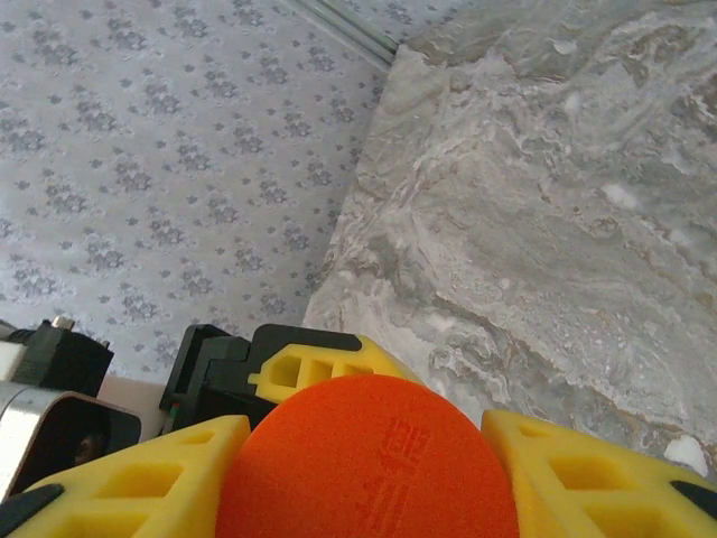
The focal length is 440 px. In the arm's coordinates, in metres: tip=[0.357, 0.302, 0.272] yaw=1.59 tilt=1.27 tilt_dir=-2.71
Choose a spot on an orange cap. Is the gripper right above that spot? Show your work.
Orange cap: pixel (362, 456)
Where the gripper would land: right of the image
Gap right in the image ≈ 0.014 m (as if seen from straight overhead; perspective puts the point's pixel left of the landing spot)
Gap up in the image ≈ -0.008 m
Image right, in the arm's axes = (cos(yaw), sin(yaw)) = (cos(1.59), sin(1.59)) = (-0.019, 1.000)
Image up, in the arm's axes = (-sin(yaw), cos(yaw)) = (-1.000, -0.019)
Move = gap right × image right + gap up × image up = 0.014 × (-0.019, 1.000) + (-0.008) × (-1.000, -0.019) = (0.008, 0.014) m
New position = tip + move = (0.357, 0.302) + (0.008, 0.014) = (0.365, 0.316) m
Distance to move = √(0.008² + 0.014²) = 0.016 m
Lined up (within 0.02 m)? 0.016 < 0.02, so yes
